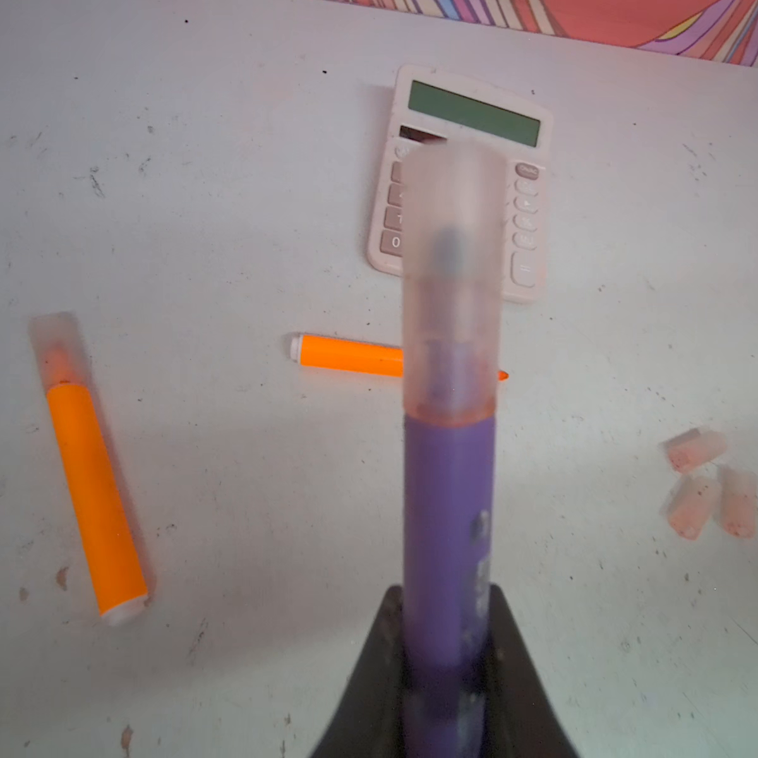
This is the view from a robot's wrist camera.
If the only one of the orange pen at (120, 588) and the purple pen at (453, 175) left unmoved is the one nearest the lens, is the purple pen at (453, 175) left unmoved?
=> yes
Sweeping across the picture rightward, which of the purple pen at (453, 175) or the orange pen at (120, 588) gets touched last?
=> the purple pen
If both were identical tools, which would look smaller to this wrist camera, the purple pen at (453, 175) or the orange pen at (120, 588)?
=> the orange pen
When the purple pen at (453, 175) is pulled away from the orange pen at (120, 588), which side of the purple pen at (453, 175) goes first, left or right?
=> right
